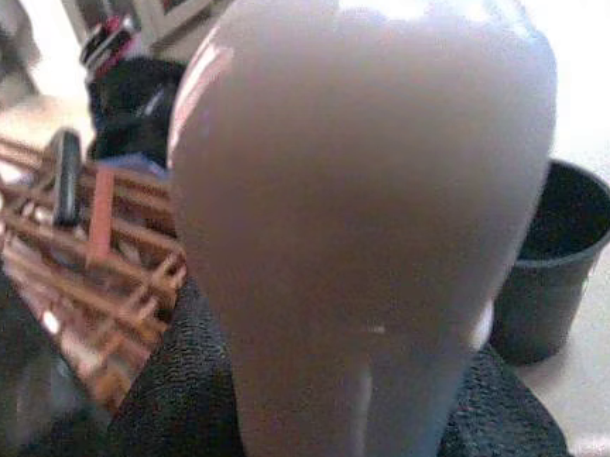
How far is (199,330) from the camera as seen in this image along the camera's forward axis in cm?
6.5

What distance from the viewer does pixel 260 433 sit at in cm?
5.5

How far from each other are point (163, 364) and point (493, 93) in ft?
0.14

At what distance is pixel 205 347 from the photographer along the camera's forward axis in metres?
0.06

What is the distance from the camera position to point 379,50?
0.162 ft

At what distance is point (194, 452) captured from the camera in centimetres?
5.6

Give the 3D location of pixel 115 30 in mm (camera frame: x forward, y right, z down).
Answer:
(1232, -413, -430)

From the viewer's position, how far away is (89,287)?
54.7 centimetres

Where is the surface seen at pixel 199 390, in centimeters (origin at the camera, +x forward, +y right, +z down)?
(6.0, -1.1, 1.7)

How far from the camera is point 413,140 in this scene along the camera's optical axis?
49mm

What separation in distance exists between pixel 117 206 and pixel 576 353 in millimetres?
696

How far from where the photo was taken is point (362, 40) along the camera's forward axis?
4.9cm

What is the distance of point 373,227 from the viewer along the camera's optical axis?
5.1cm

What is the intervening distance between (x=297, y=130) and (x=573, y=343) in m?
0.96

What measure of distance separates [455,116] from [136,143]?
902mm

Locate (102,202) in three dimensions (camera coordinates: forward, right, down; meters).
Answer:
(0.610, -0.219, -0.028)
